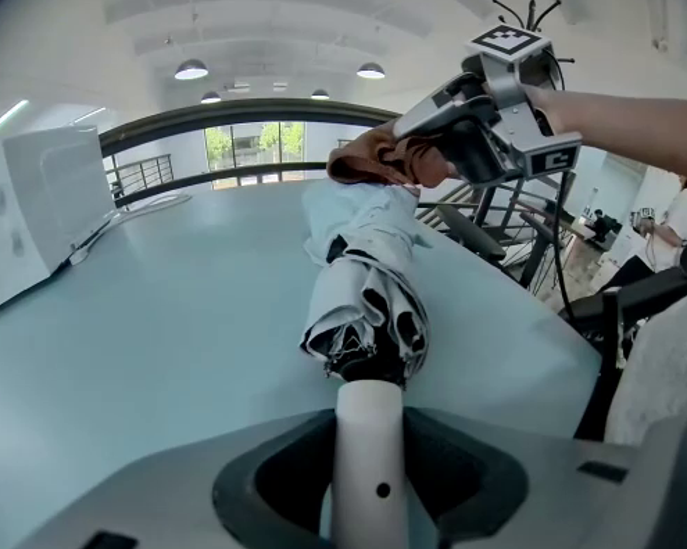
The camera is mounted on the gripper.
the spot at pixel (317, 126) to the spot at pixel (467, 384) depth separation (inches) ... 195
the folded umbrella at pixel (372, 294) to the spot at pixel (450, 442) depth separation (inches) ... 2
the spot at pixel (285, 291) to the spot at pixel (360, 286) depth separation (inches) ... 4
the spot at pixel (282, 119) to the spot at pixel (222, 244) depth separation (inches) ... 14
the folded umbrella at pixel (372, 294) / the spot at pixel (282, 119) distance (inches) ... 32
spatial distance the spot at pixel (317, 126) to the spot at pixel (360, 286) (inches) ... 250
